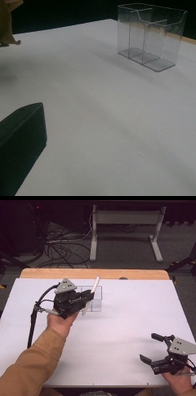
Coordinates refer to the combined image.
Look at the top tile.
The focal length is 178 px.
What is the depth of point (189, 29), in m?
2.106
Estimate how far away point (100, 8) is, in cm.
72.1
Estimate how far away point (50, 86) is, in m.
0.296
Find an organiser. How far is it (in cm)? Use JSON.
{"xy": [151, 34], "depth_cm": 31.2}
